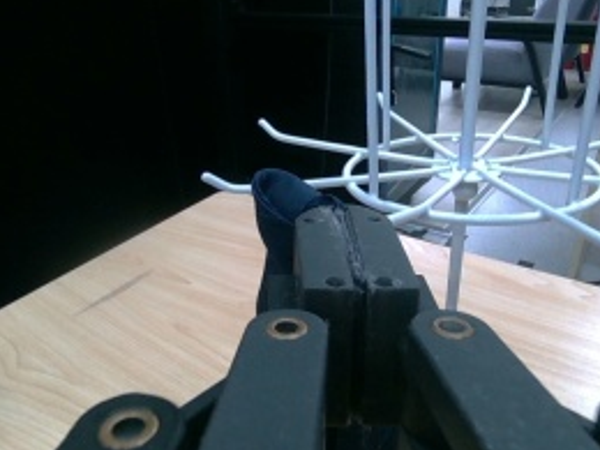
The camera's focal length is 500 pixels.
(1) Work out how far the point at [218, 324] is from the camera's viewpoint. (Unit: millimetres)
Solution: Roughly 440 millimetres
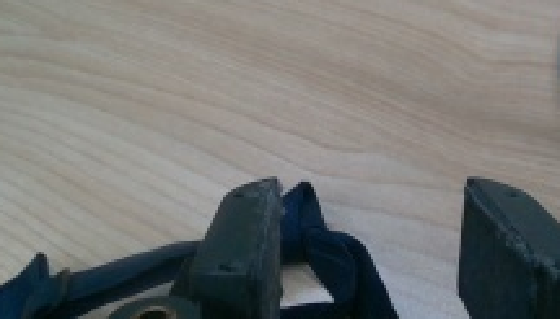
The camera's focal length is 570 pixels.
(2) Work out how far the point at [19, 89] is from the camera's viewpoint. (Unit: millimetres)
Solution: Roughly 247 millimetres
